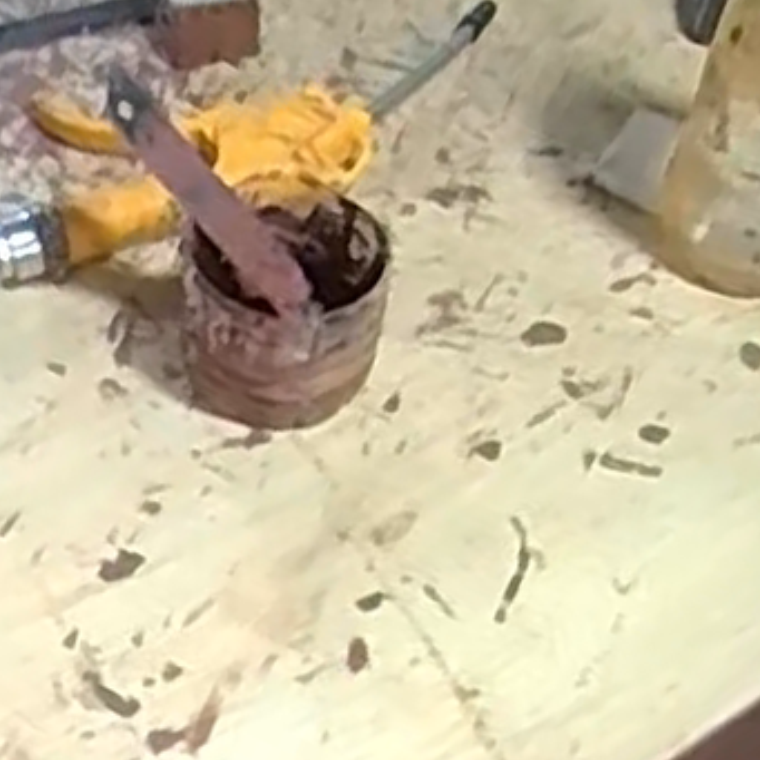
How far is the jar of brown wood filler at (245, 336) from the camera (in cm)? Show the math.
Opposite edges: (284, 210), (284, 432)
Actual size ≈ 7.0 cm
Size in the image = 432 − 210 = 222 px
Focal length ≈ 1550 px
Depth = focal length × actual size ÷ size in the image = 1550 × 7.0 ÷ 222 = 48.9 cm
